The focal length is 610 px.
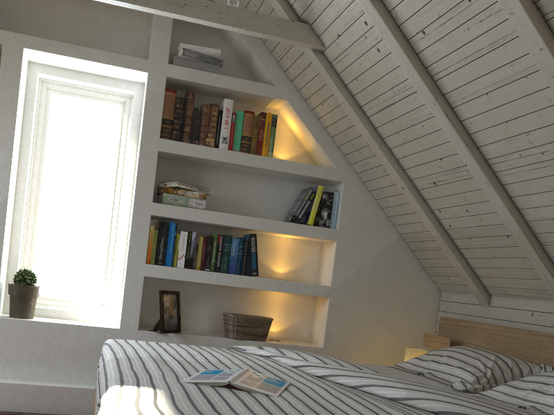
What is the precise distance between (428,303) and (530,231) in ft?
3.81

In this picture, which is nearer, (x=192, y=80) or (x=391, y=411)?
(x=391, y=411)

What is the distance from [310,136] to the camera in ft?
11.5

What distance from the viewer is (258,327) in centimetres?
329

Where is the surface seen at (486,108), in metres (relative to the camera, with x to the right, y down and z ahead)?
(0.75, -0.35, 2.31)

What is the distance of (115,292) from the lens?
3.28 metres

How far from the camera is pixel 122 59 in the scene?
3210 mm

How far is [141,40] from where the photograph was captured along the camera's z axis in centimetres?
345

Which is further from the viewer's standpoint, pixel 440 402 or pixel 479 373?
pixel 479 373

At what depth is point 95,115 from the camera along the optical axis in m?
3.50

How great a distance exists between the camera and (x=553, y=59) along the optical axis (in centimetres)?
188

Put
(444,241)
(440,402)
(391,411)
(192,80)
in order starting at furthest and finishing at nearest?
(192,80) > (444,241) > (440,402) > (391,411)

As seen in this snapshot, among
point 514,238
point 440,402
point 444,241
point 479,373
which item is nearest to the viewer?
point 440,402

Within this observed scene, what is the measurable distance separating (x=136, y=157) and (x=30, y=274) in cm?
85

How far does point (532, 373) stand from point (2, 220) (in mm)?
2537

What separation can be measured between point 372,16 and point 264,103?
1176 mm

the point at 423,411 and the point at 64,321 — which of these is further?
the point at 64,321

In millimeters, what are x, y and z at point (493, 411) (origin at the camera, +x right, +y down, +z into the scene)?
(608, 570, 1660)

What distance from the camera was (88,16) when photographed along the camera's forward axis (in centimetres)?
338

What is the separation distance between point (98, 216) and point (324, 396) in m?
2.13

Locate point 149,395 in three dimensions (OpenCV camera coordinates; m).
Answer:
(-0.33, 0.48, 1.50)

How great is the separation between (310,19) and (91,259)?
172 centimetres

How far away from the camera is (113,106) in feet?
11.6
